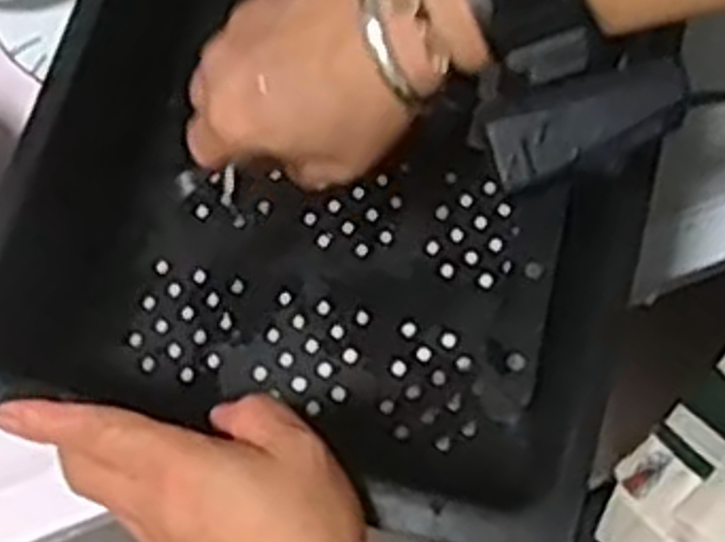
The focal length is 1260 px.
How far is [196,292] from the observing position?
0.565 metres

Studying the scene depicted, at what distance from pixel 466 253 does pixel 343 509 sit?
0.580ft

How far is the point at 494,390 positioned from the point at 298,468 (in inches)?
5.60

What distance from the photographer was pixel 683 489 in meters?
0.360

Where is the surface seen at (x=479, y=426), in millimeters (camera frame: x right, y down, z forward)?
(50, 66, 539)

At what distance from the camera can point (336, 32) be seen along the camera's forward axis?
42.9 centimetres

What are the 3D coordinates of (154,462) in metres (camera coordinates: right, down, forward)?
(-0.071, 0.065, 0.430)

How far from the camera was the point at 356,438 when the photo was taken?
538 millimetres

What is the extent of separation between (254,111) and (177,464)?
0.126m

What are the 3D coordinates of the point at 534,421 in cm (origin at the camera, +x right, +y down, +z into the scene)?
(7.2, 6.3, 53.3)

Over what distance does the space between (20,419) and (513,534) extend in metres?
0.178

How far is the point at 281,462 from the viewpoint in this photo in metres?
0.424

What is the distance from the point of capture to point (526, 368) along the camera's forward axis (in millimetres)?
529

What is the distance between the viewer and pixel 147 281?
56.7 centimetres

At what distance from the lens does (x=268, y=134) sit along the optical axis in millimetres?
451

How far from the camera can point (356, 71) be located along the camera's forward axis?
1.410 ft
